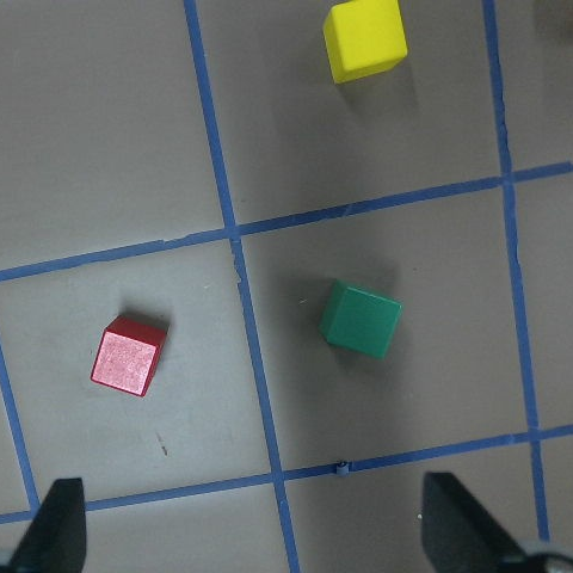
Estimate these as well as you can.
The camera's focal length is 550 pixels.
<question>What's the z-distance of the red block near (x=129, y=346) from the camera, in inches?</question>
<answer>Close to 18.2 in.</answer>
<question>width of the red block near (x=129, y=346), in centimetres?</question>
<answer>About 5.0 cm.</answer>
